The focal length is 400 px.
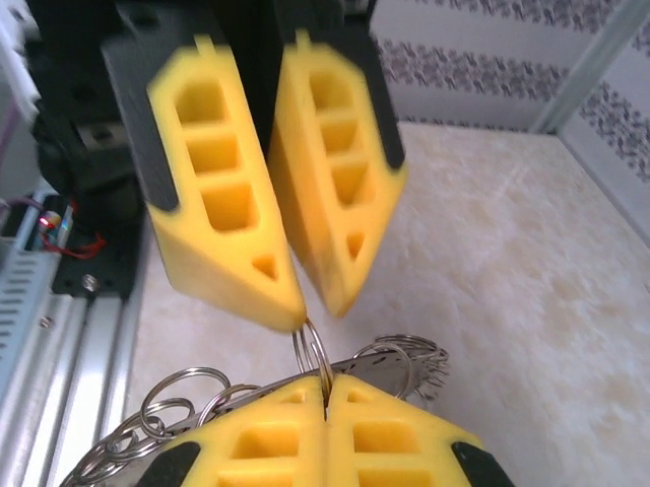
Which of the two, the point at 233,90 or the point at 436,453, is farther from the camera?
the point at 233,90

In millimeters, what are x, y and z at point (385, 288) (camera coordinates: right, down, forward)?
(68, 46, 455)

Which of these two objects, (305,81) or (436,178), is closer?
(305,81)

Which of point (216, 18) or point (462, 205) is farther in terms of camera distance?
point (462, 205)

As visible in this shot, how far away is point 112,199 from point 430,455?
38.9cm

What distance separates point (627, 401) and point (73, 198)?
23.28 inches

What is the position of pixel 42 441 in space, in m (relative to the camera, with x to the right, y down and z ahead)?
(-0.214, 0.147, 0.298)

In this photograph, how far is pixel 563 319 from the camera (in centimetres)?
47.7

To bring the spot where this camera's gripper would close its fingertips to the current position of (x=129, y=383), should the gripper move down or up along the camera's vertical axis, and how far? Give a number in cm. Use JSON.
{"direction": "down", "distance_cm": 8.0}

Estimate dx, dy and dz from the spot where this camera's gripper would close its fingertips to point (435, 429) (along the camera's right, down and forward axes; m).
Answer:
(0.018, -0.005, -0.026)

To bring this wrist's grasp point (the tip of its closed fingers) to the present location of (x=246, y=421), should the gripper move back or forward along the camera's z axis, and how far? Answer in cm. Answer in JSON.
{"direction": "back", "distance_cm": 2.3}

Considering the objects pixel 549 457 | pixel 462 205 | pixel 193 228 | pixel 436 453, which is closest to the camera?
pixel 436 453

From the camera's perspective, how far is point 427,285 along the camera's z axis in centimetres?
46.9

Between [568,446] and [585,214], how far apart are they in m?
0.39

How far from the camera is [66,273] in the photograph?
382 mm

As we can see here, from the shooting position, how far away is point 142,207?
425 mm

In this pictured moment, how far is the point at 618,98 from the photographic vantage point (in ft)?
2.29

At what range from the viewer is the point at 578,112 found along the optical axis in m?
0.77

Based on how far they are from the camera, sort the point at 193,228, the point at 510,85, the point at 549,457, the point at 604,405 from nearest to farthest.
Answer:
the point at 193,228 → the point at 549,457 → the point at 604,405 → the point at 510,85

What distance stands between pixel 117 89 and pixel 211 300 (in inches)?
1.96

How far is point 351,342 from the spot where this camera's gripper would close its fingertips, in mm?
316

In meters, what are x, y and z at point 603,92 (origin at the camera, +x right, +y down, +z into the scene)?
(0.511, -0.285, 0.725)

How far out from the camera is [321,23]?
3.90 inches

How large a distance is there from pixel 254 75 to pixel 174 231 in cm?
6.2

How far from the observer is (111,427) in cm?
31.2

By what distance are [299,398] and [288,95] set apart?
70 mm

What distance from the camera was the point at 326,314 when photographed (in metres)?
0.42
